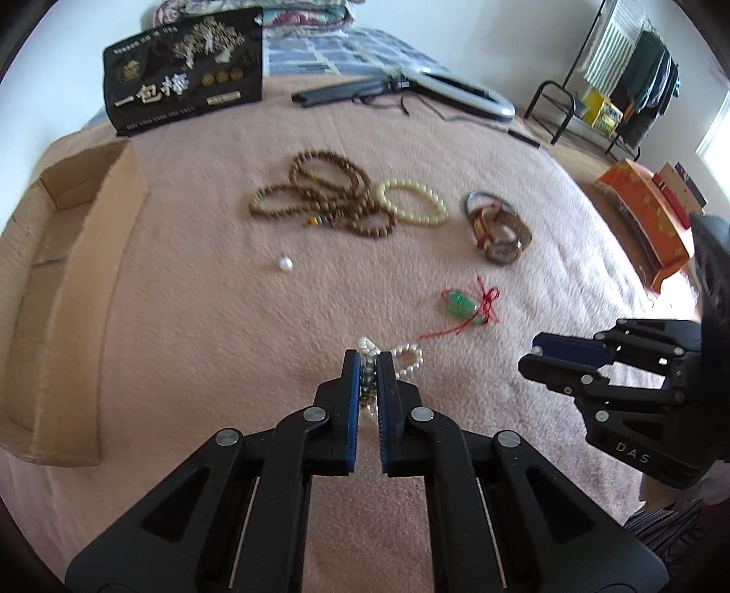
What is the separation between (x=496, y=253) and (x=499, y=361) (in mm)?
92

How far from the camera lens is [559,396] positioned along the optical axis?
0.172 metres

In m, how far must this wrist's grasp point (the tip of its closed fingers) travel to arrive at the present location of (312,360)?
0.043

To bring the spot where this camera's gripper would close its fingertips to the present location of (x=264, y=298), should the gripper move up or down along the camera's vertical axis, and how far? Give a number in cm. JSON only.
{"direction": "up", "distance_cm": 2.9}

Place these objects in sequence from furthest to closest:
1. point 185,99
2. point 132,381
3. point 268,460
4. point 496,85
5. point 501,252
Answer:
point 496,85
point 185,99
point 501,252
point 132,381
point 268,460

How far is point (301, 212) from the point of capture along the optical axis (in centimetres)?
21.0

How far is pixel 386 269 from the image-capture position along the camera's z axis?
200mm

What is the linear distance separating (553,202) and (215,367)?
409mm

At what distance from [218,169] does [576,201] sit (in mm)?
478

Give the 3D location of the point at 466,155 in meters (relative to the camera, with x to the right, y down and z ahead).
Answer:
(0.127, -0.169, 0.313)

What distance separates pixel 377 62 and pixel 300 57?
0.631 feet

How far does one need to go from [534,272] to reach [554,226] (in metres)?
0.100

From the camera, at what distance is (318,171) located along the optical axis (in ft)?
0.804

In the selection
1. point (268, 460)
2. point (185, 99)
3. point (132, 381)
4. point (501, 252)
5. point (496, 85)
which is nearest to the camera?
point (268, 460)

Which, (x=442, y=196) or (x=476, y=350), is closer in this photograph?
(x=476, y=350)

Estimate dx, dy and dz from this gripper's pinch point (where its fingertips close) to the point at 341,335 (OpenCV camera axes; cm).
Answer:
(-1.5, -0.6, 3.9)

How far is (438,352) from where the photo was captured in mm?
175

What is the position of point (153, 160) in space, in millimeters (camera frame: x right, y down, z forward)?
(-240, -145, 226)

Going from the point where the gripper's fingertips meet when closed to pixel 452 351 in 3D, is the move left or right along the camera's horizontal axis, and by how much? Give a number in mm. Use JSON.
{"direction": "right", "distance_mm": 57}

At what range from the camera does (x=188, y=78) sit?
23.3cm

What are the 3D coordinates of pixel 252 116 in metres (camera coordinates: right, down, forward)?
(-0.145, -0.220, 0.290)

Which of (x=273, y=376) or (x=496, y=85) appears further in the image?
(x=496, y=85)

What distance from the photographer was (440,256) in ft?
0.708

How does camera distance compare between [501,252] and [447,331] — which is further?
[501,252]

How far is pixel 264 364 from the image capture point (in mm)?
153

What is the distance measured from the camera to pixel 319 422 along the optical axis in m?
0.075

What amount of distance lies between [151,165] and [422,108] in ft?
1.282
